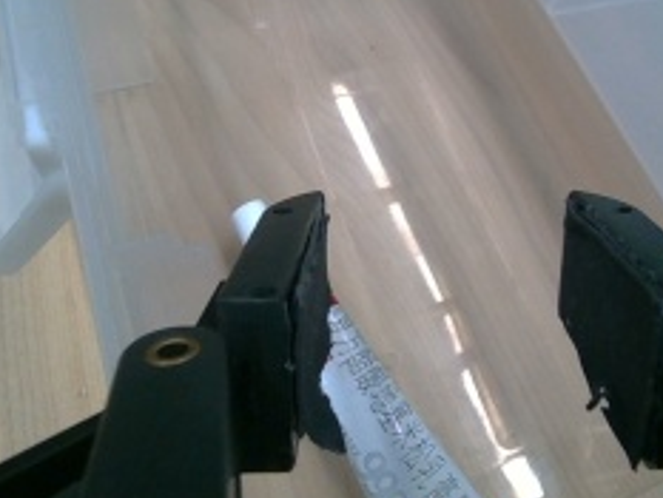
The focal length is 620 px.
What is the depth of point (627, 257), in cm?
8.1
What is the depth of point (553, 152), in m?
0.277
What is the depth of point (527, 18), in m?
0.314
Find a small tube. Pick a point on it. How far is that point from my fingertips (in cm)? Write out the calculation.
Where the fingertips would meet: at (443, 232), depth ≈ 11.2 cm
Small tube: at (396, 439), depth ≈ 19.3 cm
Ahead = object depth − fingertip depth = 19.3 − 11.2 = 8.1 cm
Right of the fingertips ≈ -0.8 cm
Down from the fingertips ≈ 6.9 cm
Distance = √(ahead² + right² + down²) = √(8.1² + (-0.8)² + 6.9²) = 10.7 cm
